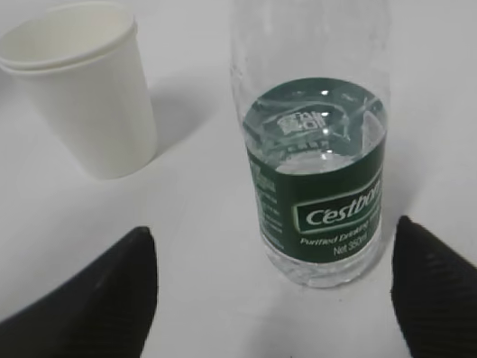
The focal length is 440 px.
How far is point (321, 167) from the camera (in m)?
0.149
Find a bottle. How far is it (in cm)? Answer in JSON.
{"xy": [314, 141], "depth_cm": 14.5}
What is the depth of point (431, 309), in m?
0.096
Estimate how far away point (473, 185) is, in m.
0.238
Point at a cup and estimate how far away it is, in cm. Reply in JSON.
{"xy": [79, 87], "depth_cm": 22.7}
